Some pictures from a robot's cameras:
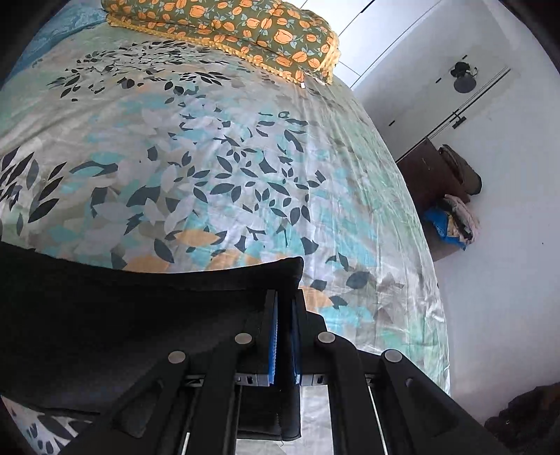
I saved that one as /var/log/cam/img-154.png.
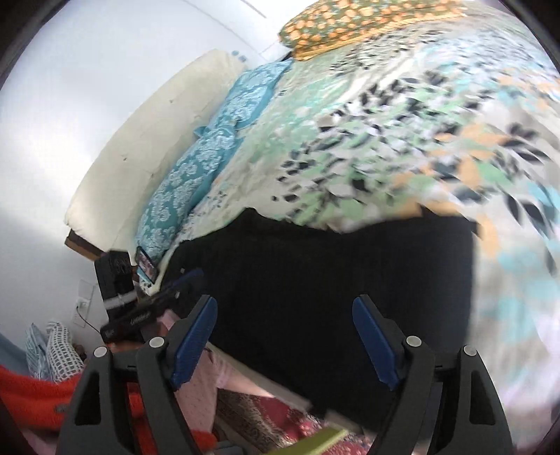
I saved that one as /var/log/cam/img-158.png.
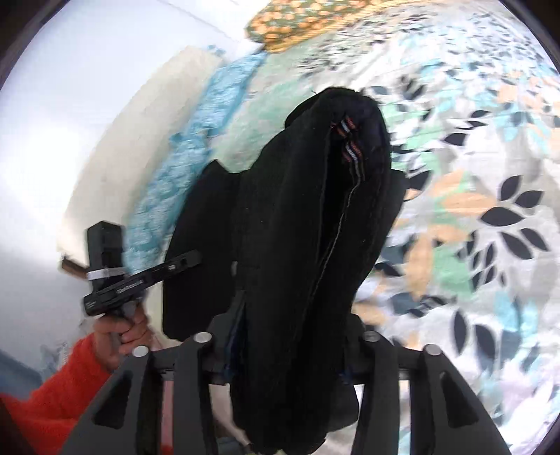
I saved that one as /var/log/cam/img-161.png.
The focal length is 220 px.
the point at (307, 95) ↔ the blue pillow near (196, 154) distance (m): 0.562
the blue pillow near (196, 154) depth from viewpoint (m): 0.816
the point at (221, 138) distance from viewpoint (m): 0.807
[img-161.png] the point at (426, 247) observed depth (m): 0.173
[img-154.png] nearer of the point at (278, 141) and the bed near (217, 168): bed near (217, 168)
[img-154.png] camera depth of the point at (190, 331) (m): 0.149
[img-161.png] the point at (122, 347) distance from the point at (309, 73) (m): 0.772
